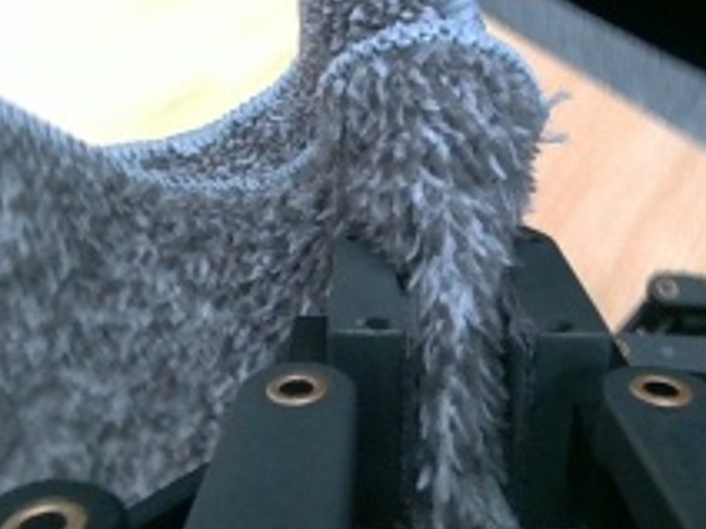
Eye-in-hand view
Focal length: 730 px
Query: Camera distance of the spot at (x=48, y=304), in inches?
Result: 7.0 inches from the camera.
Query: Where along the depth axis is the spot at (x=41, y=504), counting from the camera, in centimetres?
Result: Its depth is about 6.4 centimetres.
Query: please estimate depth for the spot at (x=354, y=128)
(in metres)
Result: Maybe 0.113 metres.
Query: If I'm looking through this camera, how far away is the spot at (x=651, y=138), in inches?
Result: That's 14.8 inches.
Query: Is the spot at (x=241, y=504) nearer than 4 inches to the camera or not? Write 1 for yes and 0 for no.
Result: 1
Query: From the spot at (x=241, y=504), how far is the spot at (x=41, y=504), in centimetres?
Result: About 1.9 centimetres, straight-line.
